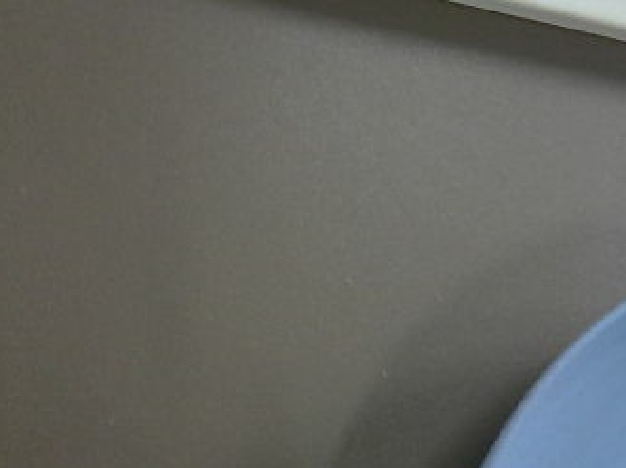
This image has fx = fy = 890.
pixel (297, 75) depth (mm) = 216
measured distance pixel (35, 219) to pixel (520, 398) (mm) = 118
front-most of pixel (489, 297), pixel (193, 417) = pixel (193, 417)
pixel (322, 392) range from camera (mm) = 199
